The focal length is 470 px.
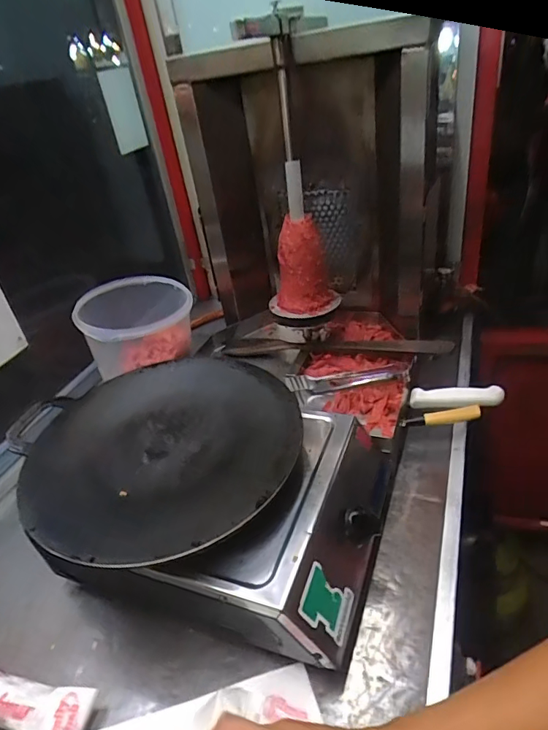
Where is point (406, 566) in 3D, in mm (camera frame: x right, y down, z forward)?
(162, 247, 576)

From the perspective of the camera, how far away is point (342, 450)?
586 millimetres

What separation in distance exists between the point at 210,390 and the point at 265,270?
42.4 centimetres

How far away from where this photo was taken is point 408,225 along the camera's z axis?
40.80 inches

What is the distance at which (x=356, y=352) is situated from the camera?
0.855 m

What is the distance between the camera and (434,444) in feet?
2.493

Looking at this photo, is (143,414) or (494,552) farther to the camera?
(494,552)

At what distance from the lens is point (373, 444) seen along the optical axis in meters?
0.653

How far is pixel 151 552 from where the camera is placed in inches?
18.23

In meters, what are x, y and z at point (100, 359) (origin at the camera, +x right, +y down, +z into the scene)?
(-0.332, -0.010, 0.901)

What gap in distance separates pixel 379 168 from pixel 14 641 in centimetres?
97.0

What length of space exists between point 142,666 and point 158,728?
0.074 m

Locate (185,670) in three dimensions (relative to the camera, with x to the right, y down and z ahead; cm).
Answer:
(-9.7, 33.5, 51.6)

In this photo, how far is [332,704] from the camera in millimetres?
468

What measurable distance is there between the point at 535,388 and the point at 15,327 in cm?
108.6

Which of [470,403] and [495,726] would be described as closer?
[495,726]

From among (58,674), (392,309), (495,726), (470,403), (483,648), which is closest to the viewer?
(495,726)

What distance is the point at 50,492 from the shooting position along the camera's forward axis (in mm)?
533

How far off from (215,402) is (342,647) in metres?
0.330

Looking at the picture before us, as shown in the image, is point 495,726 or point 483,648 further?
point 483,648

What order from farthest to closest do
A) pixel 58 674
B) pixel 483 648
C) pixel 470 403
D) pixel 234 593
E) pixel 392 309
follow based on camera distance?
pixel 483 648 → pixel 392 309 → pixel 470 403 → pixel 58 674 → pixel 234 593

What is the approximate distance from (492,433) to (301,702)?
0.931 metres

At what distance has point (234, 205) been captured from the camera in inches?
39.37
